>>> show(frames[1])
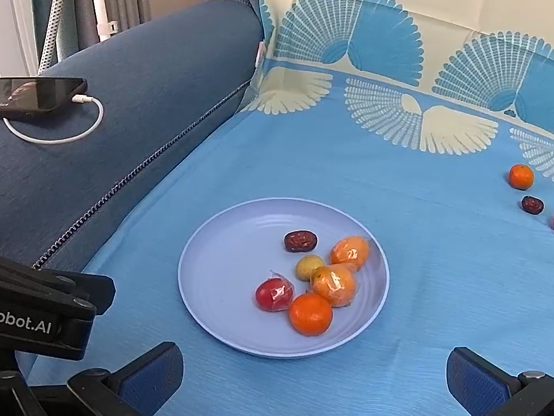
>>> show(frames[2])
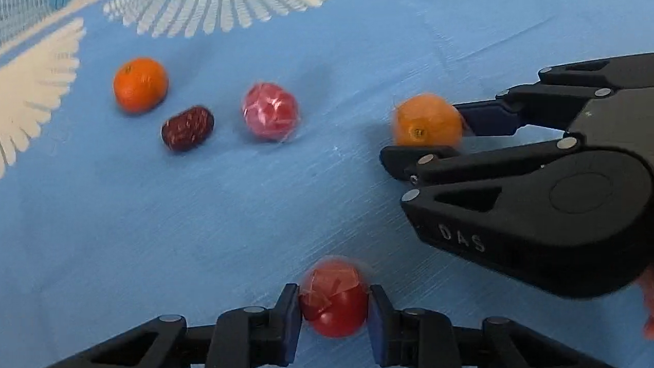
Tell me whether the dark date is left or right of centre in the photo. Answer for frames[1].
Right.
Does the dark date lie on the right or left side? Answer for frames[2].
Left.
